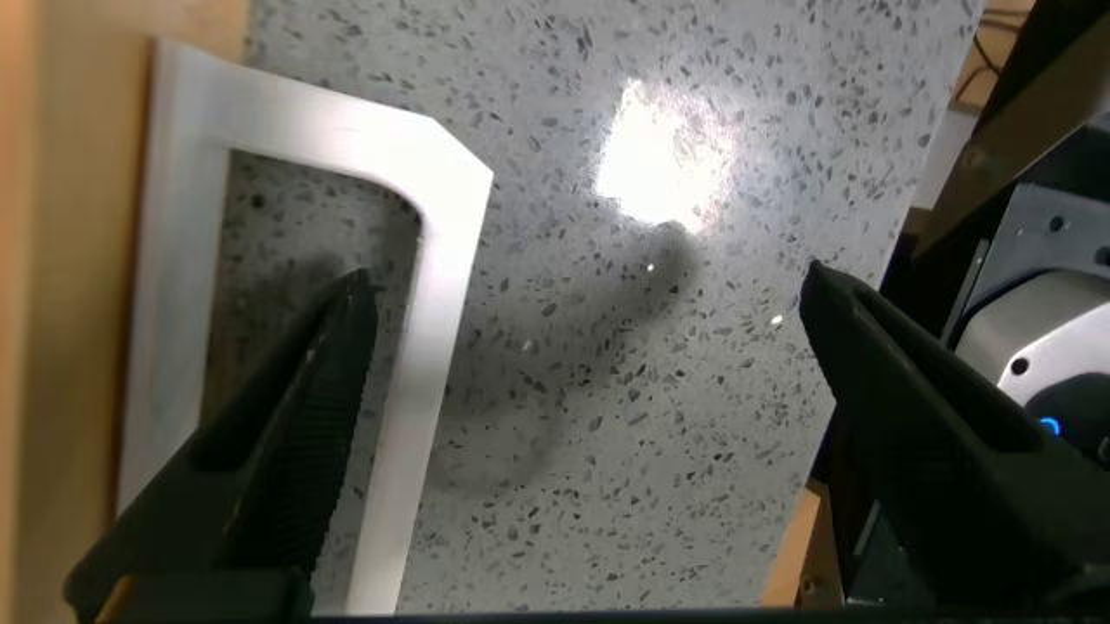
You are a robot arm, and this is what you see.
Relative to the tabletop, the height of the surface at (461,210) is 3 cm.
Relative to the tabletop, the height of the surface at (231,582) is 9 cm.
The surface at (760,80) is 0 cm above the tabletop.
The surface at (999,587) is 10 cm above the tabletop.
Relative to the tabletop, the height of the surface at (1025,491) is 10 cm.
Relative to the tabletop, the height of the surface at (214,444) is 7 cm.
